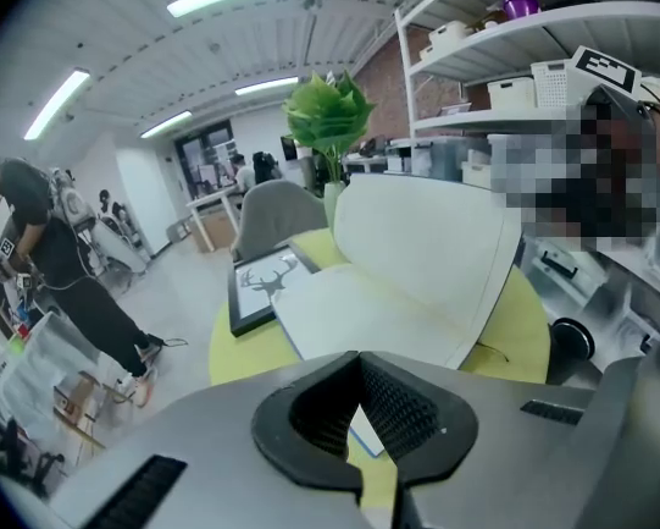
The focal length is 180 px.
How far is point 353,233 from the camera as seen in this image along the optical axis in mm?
300

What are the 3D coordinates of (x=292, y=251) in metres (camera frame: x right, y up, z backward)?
(-0.079, 0.028, -0.388)

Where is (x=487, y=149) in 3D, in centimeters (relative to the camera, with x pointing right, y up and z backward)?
(99.3, 75.3, -82.3)

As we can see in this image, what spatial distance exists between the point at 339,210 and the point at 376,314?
20.2 centimetres

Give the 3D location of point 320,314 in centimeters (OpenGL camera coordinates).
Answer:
(-1.2, -5.9, -21.5)

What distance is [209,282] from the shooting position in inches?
75.30

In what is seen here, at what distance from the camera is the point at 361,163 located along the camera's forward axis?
2.437 meters

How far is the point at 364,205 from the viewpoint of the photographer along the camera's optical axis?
272 millimetres

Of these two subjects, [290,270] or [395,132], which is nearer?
[290,270]

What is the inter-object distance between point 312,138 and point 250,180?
9.678ft

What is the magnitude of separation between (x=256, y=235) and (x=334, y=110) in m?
0.654

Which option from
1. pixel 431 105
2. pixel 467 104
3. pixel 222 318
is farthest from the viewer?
pixel 431 105

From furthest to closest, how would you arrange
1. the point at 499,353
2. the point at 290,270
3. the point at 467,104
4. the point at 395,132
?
the point at 395,132
the point at 467,104
the point at 290,270
the point at 499,353

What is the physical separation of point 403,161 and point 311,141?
6.242 ft

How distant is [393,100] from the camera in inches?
83.65

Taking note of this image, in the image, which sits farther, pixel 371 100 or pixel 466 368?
pixel 371 100

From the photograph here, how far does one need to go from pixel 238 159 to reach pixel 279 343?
3414 mm

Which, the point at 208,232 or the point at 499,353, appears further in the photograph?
the point at 208,232

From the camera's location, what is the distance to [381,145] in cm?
245.7

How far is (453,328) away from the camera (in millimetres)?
166

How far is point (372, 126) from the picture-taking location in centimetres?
300.1

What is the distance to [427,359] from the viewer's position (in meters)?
0.149

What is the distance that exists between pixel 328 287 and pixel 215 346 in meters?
0.173
